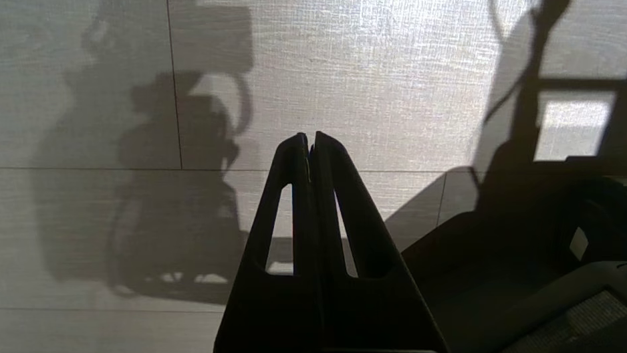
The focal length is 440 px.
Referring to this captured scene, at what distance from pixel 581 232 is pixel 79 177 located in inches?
20.15

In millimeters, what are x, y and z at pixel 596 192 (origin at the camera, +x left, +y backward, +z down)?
(-264, -433, 15)

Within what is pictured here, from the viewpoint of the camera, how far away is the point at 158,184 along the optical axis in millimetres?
457

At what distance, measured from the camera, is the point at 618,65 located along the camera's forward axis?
0.435m

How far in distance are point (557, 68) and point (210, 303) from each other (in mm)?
453

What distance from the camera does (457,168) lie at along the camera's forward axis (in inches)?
18.58

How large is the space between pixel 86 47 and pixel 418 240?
1.322 feet

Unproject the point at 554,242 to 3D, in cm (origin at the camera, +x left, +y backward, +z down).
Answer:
(-25.6, -49.2, 7.0)

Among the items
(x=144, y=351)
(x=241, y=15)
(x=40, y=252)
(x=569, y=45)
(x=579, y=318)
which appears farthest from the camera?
(x=144, y=351)

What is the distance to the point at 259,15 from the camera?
391 millimetres

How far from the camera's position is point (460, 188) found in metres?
0.483

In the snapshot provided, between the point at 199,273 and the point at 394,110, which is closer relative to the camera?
the point at 394,110

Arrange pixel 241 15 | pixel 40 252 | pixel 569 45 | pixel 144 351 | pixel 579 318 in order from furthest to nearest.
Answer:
1. pixel 144 351
2. pixel 40 252
3. pixel 569 45
4. pixel 241 15
5. pixel 579 318

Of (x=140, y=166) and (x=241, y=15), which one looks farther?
(x=140, y=166)

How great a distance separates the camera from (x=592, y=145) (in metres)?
0.470

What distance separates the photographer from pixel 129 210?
469mm

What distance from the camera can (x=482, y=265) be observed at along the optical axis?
520 millimetres

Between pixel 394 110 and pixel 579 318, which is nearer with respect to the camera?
pixel 579 318

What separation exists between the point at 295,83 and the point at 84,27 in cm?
20.6

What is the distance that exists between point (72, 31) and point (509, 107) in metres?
0.427

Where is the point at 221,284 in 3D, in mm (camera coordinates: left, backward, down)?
(111, -519, 129)

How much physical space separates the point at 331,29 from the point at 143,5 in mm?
173

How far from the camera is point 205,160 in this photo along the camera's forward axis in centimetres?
44.8
